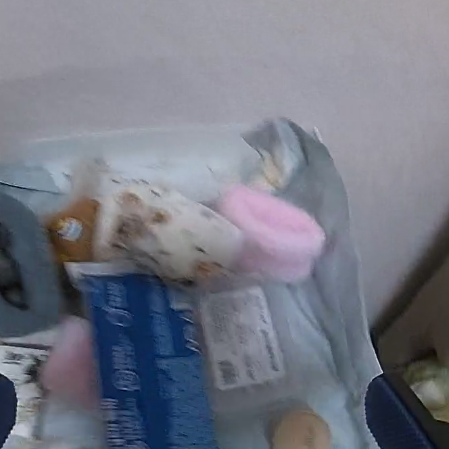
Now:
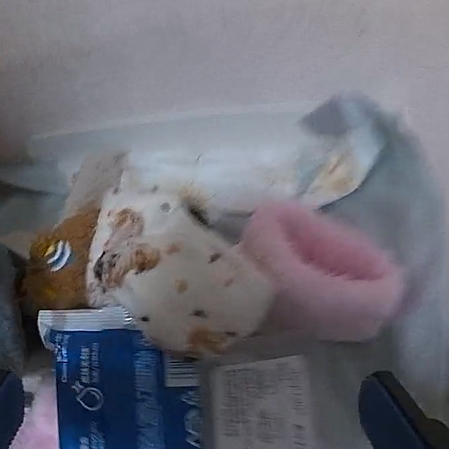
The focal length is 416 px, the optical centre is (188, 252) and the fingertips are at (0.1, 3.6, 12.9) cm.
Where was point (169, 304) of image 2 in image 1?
[180, 243]
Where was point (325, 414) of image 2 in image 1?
[280, 323]
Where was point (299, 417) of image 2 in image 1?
[264, 325]
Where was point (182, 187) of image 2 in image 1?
[157, 182]
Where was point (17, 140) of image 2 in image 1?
[8, 145]
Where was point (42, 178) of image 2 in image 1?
[30, 178]
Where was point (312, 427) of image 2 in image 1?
[274, 331]
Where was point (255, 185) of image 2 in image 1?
[209, 183]
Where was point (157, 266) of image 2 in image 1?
[169, 220]
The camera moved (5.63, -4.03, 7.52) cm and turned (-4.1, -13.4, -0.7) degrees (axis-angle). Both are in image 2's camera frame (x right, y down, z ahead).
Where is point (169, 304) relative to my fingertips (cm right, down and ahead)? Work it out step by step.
Match in image 1: (180, 243)
Lens distortion: small
Corrected for the turn = (180, 243) rotated by (4.1, 13.4, 0.7) degrees = (279, 213)
Parallax in x = 279 - 169 = 110 px
Pixels from centre = 279 - 188 = 91 px
Depth = (focal length * move right - pixels from centre * move ahead) / parallax = (416 * 5.63 - 91 * 7.52) / 110 = (2342.08 - 684.32) / 110 = 1657.76 / 110 = 15.1 cm
Right of the camera = (x - centre x) * depth / focal length = (169 - 188) * 15.1 / 416 = -0.7 cm
Down from the camera = (y - centre y) * depth / focal length = (304 - 252) * 15.1 / 416 = 1.9 cm
Offset = (right, down, depth) - fingertips = (-0.7, 1.9, 15.1) - (0.1, 3.6, 12.9) = (-0.8, -1.7, 2.2) cm
Between the fingers? no
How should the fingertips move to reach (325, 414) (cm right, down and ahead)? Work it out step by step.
Match in image 1: (280, 323)
Lens distortion: too large to triangulate
Estimated depth ≈ 16.2 cm
Right of the camera ≈ 5.9 cm
Down from the camera ≈ 6.9 cm
Offset = (right, down, depth) - fingertips = (5.9, 6.9, 16.2) - (0.1, 3.6, 12.9) = (5.8, 3.3, 3.3) cm
Between the fingers? no
